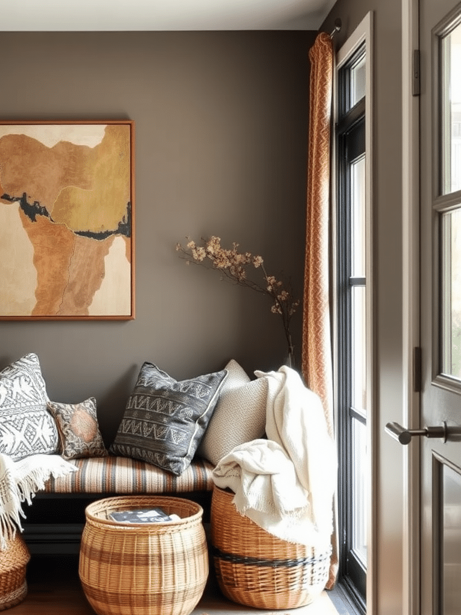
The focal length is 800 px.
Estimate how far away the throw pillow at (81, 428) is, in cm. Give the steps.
Edges: (48, 402), (106, 455)
True size ≈ 37.1 cm
Apparent size = sqrt((106 - 48)^2 + (455 - 402)^2) = 79 px
Distance from the camera = focal length * true size / apparent size = 800 * 37.1 / 79 = 375.7 cm
